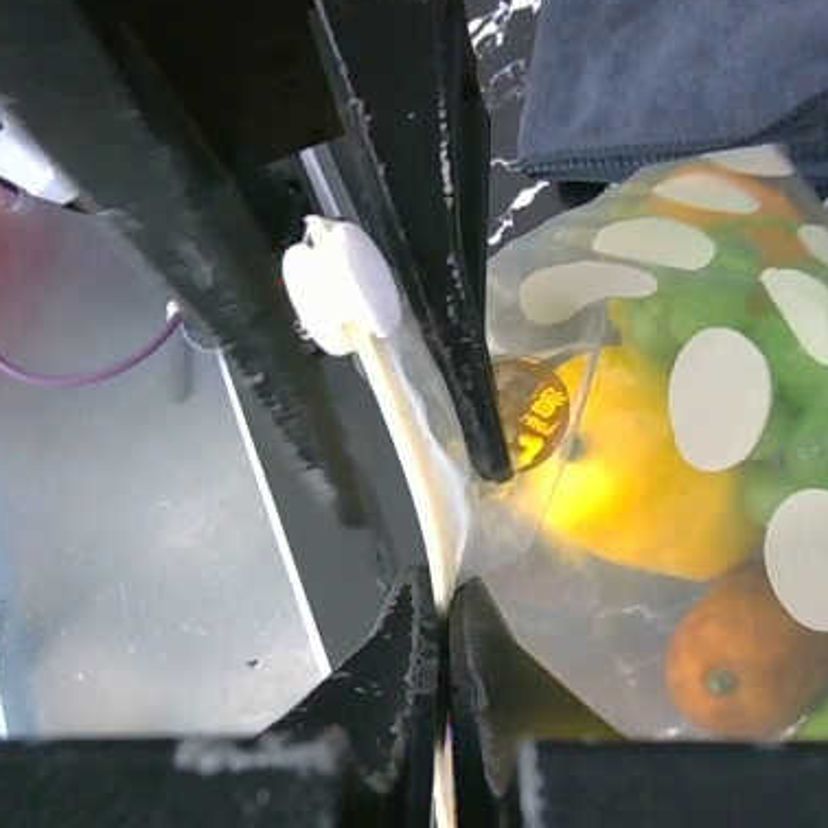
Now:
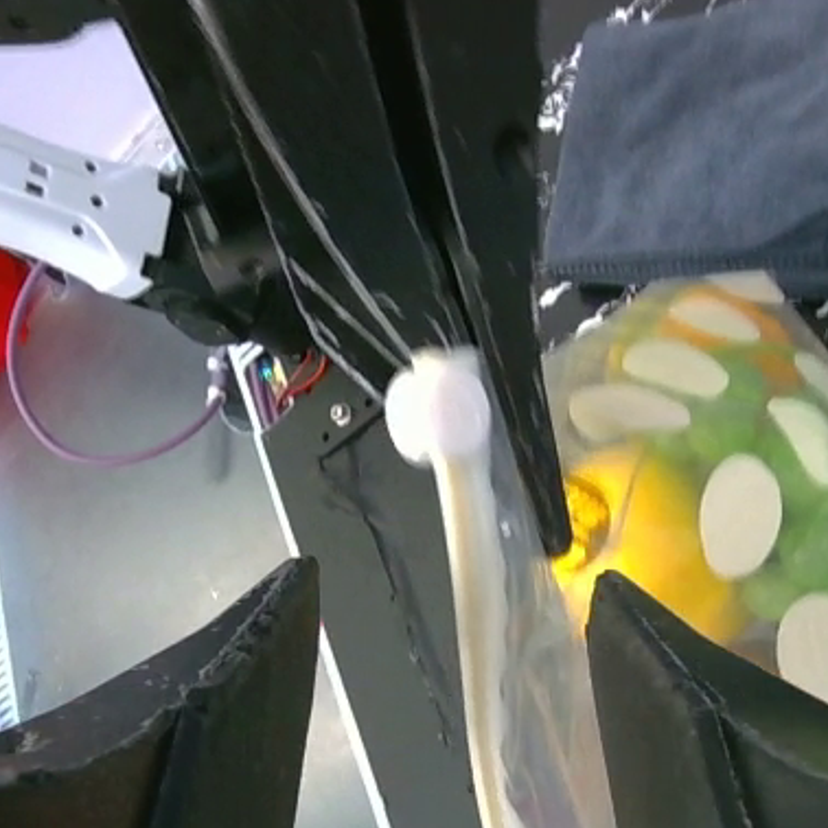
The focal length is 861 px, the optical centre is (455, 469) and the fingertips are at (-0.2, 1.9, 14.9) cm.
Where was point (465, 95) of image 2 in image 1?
out of view
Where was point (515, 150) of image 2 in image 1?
out of view
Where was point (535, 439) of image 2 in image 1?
[453, 336]
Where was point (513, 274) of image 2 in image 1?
[413, 122]
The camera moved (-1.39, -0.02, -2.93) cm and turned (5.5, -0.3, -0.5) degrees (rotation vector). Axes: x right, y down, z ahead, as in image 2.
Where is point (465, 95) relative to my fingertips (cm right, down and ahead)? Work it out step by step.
In image 1: out of view, so can't triangulate
Depth by eye ≈ 13.2 cm
Right of the camera = (x - centre x) · depth / focal length = (465 - 455) · 13.2 / 861 = 0.2 cm
Down from the camera = (y - centre y) · depth / focal length = (95 - 469) · 13.2 / 861 = -5.7 cm
Offset = (right, down, depth) - fingertips = (0.2, -5.7, 13.2) - (-0.2, 1.9, 14.9) = (0.4, -7.6, -1.7) cm
Between the fingers? no
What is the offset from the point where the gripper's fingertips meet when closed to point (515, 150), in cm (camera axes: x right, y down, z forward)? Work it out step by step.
In image 1: out of view, so can't triangulate
Depth by eye ≈ 14.1 cm
Right of the camera = (x - centre x) · depth / focal length = (515 - 455) · 14.1 / 861 = 1.0 cm
Down from the camera = (y - centre y) · depth / focal length = (150 - 469) · 14.1 / 861 = -5.2 cm
Offset = (right, down, depth) - fingertips = (1.0, -5.2, 14.1) - (-0.2, 1.9, 14.9) = (1.2, -7.1, -0.8) cm
Between the fingers? no
